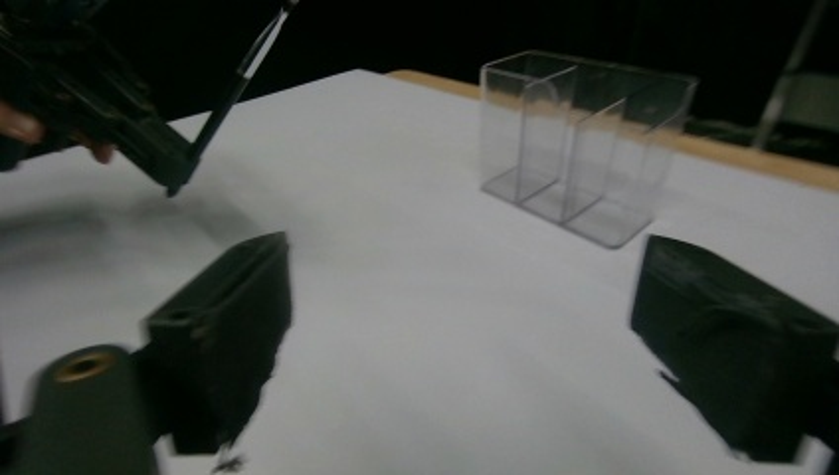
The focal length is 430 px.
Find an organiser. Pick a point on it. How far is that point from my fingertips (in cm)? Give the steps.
Where the fingertips would meet: at (452, 262), depth ≈ 11.2 cm
Organiser: at (596, 123), depth ≈ 26.1 cm
Forward = object depth - fingertip depth = 26.1 - 11.2 = 14.9 cm
Right of the fingertips ≈ 9.9 cm
Down from the fingertips ≈ -7.5 cm
Distance = √(forward² + right² + down²) = √(14.9² + 9.9² + (-7.5)²) = 19.4 cm
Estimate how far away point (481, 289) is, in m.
0.267
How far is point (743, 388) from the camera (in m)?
0.066
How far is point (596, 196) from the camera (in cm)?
28.3
